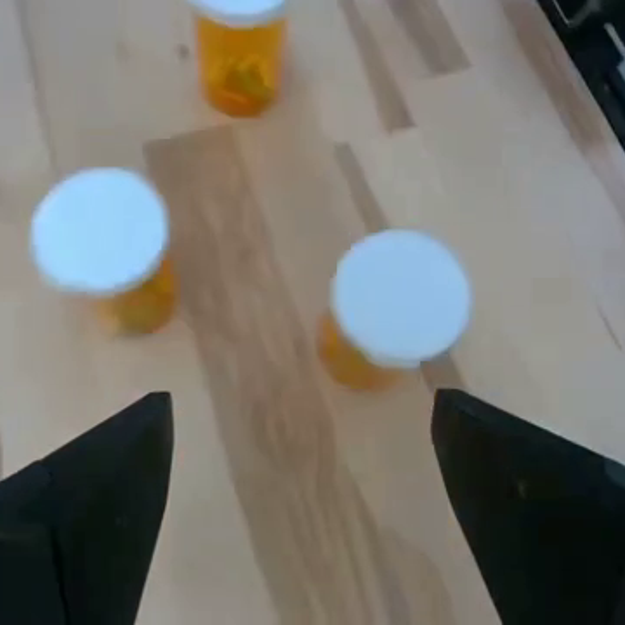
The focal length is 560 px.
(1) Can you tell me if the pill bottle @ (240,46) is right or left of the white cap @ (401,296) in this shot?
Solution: Left
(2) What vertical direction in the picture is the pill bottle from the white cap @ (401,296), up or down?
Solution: Up
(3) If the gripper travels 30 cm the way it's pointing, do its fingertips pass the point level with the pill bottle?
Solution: Yes
